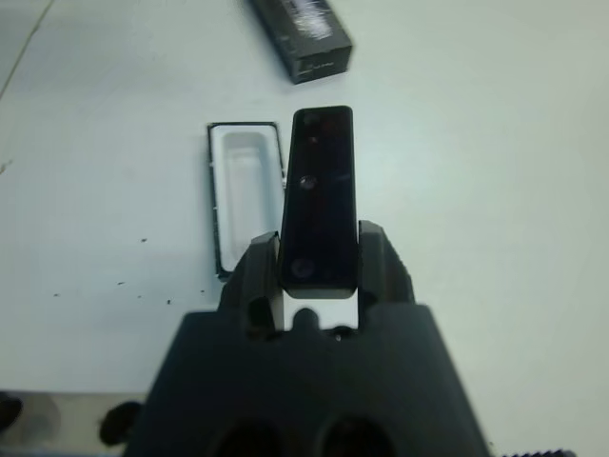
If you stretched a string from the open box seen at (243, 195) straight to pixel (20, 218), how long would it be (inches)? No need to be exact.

Taking depth into account, the open box seen at (243, 195) and pixel (20, 218) are 6 in apart.

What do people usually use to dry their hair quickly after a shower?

A hair dryer

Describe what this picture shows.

A dark gripper holds a glossy black rectangular object above a pale surface, with a white-lined open container and a dark box nearby.

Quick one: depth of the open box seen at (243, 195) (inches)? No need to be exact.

The range from the camera to the open box seen at (243, 195) is 8 in.

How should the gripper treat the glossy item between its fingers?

Hold it firmly but gently so its shiny surface isn't scratched or dropped.

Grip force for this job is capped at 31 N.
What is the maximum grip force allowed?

31 N

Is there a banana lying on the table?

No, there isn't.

